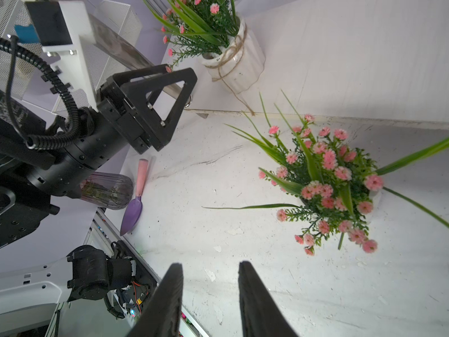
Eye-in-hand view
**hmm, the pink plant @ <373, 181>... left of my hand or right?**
right

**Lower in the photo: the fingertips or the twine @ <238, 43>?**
the fingertips

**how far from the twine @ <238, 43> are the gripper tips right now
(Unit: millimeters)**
roughly 290 millimeters

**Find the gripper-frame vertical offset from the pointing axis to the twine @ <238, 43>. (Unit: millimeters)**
up 113 millimeters

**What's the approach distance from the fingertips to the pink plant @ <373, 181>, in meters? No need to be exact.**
roughly 0.05 meters

